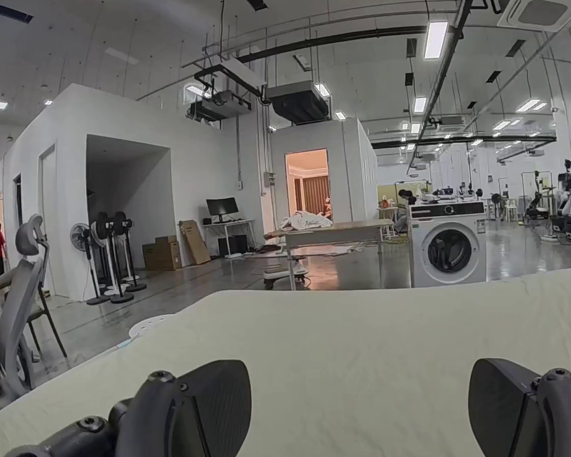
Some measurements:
I need to know which of point (180, 249) and point (454, 150) is farther from the camera.

point (454, 150)

What distance is point (476, 345) from the camera at? [meters]

roughly 0.48 metres

Range to point (252, 136)? [meters]

roughly 6.88 metres

Give me the range from the camera to point (372, 374). [meters]

roughly 0.48 metres

